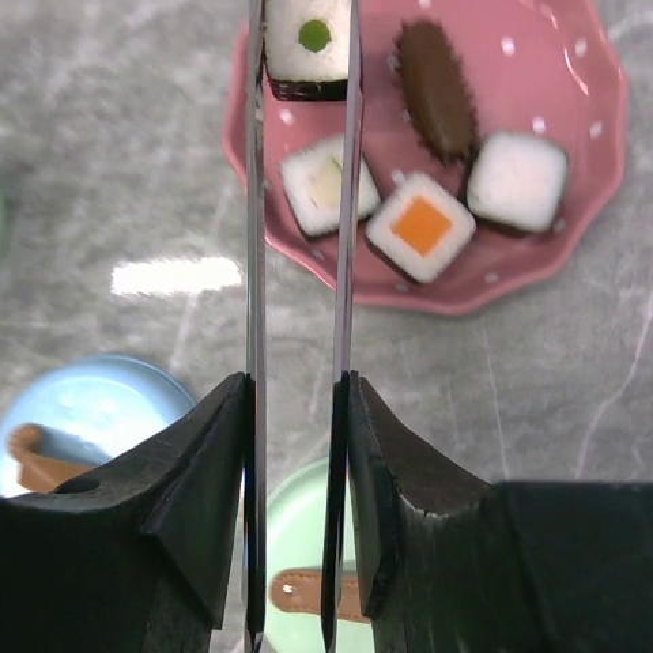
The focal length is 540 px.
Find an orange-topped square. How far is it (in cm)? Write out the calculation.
Pixel: (421, 225)
Edges: (404, 212), (440, 240)
Apparent span = sqrt((440 - 404)**2 + (240 - 212)**2) = 46 px
True span ~ 2.1 cm
Depth = focal length * true span / apparent span = 540 * 2.1 / 46 = 24.7 cm
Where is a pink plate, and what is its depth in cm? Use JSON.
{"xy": [542, 67], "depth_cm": 27.2}
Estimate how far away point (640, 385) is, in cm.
27.4
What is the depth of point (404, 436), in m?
0.100
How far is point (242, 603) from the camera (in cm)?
27.6
